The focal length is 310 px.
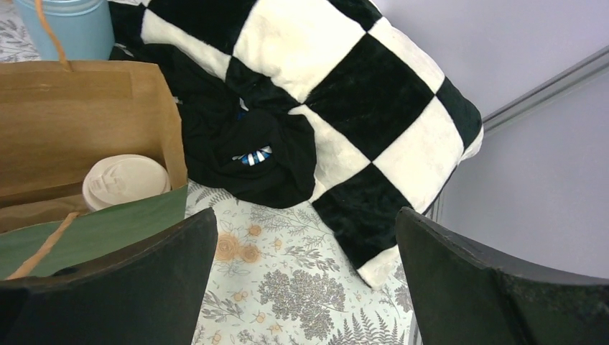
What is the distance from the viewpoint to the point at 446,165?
1.754ft

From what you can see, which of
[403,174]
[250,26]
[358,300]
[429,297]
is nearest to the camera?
[429,297]

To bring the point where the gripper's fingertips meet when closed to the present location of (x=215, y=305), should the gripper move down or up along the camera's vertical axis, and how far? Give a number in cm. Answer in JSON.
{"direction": "down", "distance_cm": 17.1}

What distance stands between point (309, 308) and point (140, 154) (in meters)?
0.345

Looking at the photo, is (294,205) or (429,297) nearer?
(429,297)

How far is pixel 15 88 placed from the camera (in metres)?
0.236

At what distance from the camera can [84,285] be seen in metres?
0.063

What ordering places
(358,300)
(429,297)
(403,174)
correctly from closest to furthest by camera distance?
(429,297)
(403,174)
(358,300)

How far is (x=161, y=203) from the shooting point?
0.805 feet

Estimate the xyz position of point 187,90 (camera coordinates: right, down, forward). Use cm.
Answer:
(-19.0, -13.6, 48.9)

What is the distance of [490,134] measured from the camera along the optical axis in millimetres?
727

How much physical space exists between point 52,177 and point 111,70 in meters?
0.199

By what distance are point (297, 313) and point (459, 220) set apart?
424 mm

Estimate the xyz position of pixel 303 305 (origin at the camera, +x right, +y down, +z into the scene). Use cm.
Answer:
(-0.7, 21.0, 50.6)

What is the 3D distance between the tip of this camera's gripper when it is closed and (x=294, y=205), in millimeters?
381

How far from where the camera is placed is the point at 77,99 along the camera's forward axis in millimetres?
269

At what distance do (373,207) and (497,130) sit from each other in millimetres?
416

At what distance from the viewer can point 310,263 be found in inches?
21.10

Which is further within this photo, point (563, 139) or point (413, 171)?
point (563, 139)

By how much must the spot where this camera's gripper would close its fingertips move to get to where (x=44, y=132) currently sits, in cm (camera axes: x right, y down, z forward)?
(-25.0, -6.0, 14.4)

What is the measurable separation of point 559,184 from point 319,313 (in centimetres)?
46.4

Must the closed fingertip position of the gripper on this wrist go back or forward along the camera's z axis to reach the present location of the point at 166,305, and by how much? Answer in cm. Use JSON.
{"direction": "back", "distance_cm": 5.3}

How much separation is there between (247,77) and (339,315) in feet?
1.369

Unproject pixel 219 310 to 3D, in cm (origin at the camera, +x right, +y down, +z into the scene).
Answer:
(-12.9, 19.8, 45.4)

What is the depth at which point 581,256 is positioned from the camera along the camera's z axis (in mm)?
448

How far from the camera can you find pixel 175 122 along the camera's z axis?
25.4cm

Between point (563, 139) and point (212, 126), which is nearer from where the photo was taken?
point (212, 126)
